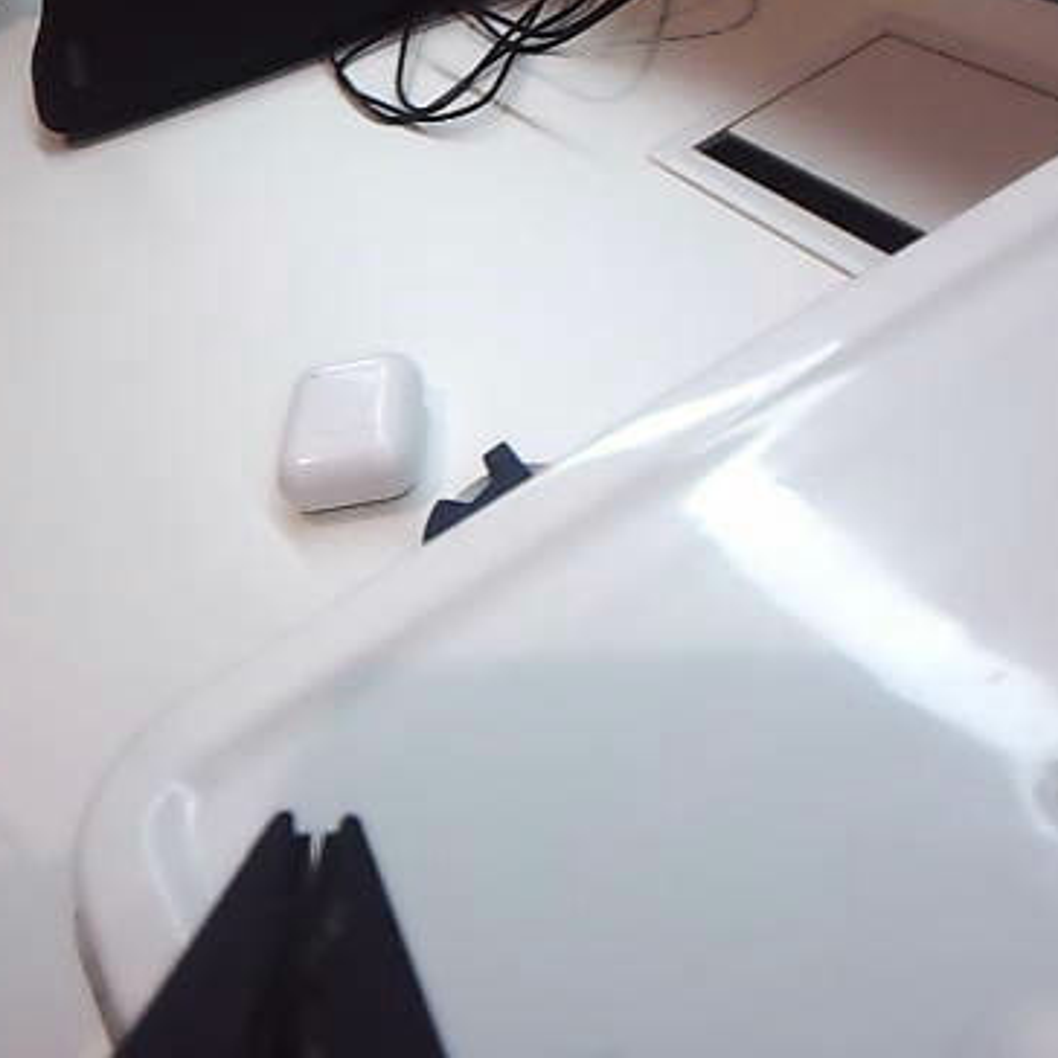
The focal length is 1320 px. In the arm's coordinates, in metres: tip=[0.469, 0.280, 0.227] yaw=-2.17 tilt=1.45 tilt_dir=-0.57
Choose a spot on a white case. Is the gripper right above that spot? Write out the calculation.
White case: at (353, 431)
Where the gripper would land: below the image
Error right in the image ≈ -0.062 m
Error up in the image ≈ 0.245 m
Image right, in the arm's axes = (cos(yaw), sin(yaw)) = (cos(-2.17), sin(-2.17)) = (-0.564, -0.826)
Image up, in the arm's axes = (-sin(yaw), cos(yaw)) = (0.826, -0.564)
Move = error right · image right + error up · image up = -0.062 · (-0.564, -0.826) + 0.245 · (0.826, -0.564) = (0.237, -0.087) m
New position = tip + move = (0.469, 0.280) + (0.237, -0.087) = (0.706, 0.193) m
Length of the move = √(0.237² + (-0.087)²) = 0.252 m
Lined up (within 0.02 m)? 0.252 ≥ 0.02, so no
